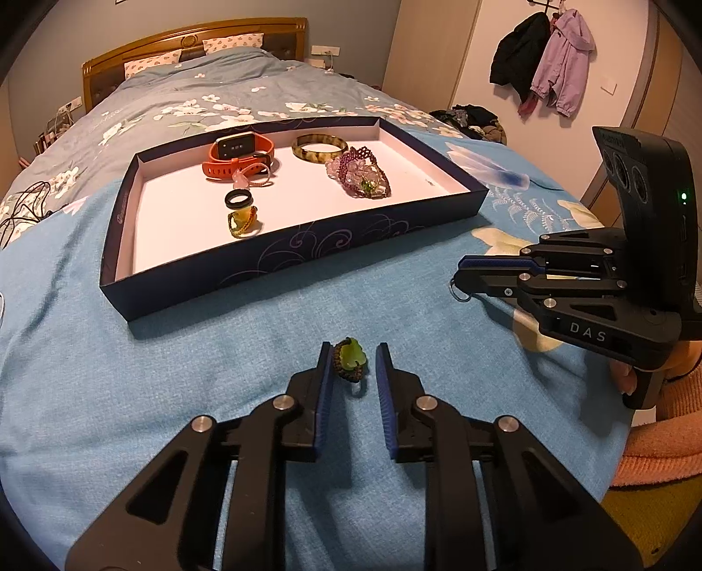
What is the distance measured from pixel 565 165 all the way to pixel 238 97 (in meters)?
1.657

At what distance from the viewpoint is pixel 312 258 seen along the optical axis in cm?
16.6

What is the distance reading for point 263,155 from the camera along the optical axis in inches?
8.28

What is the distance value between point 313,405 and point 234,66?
1.829 m

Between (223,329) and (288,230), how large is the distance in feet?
0.206

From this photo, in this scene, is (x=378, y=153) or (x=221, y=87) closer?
(x=378, y=153)

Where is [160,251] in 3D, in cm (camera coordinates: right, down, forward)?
(-13.4, -2.2, 15.1)

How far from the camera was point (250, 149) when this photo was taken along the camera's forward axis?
0.242 m

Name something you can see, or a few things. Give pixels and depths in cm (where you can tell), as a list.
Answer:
- yellow ring (241, 221)
- dark blue tray (272, 265): 15.2 cm
- green-stone ring (350, 359)
- purple bead bracelet (358, 173)
- black ring (239, 200)
- orange watch (239, 153)

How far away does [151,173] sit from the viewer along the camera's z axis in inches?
7.94

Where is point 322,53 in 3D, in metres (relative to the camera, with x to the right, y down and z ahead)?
(-0.269, -1.968, 1.676)

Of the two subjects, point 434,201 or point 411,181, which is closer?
point 434,201

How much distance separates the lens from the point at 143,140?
1.134 feet

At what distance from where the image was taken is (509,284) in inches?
5.56

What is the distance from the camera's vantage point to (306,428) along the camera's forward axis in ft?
0.238

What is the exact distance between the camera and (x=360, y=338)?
139 mm

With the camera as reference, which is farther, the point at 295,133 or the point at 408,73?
the point at 408,73

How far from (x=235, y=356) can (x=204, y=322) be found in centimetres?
2.8
